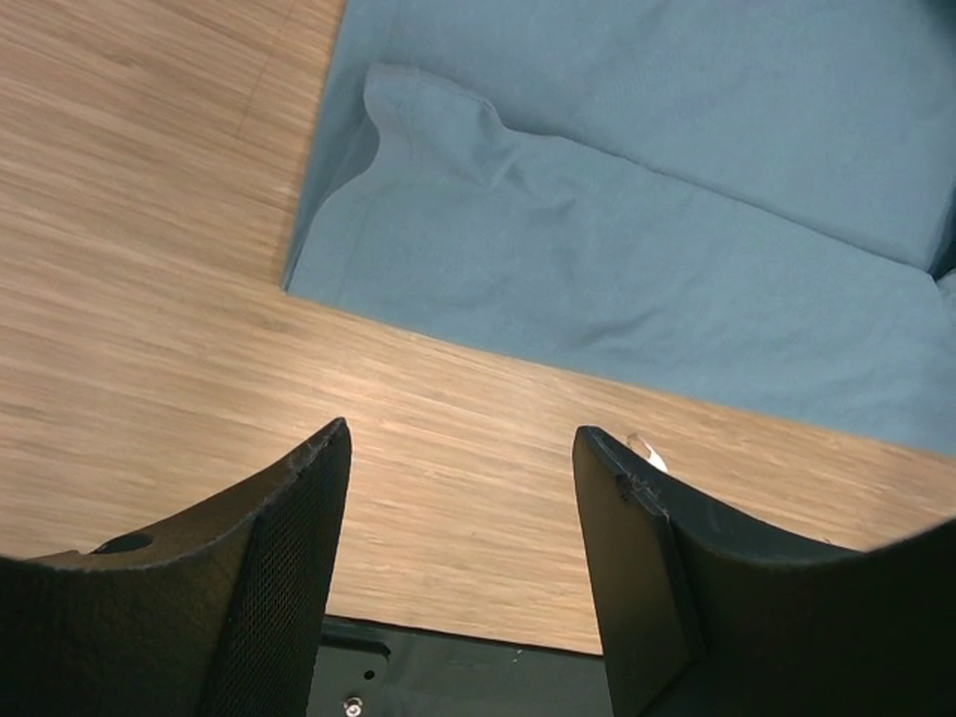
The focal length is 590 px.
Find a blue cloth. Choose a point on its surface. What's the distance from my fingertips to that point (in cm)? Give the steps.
Where the fingertips would meet: at (466, 433), depth ≈ 14.9 cm
Blue cloth: at (553, 250), depth ≈ 31.7 cm
Ahead = object depth − fingertip depth = 31.7 − 14.9 = 16.8 cm
Right of the fingertips ≈ 4.3 cm
Down from the fingertips ≈ -7.8 cm
Total distance = √(ahead² + right² + down²) = √(16.8² + 4.3² + (-7.8)²) = 19.0 cm
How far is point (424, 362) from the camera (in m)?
0.314
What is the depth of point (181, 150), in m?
0.260
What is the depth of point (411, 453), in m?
0.324
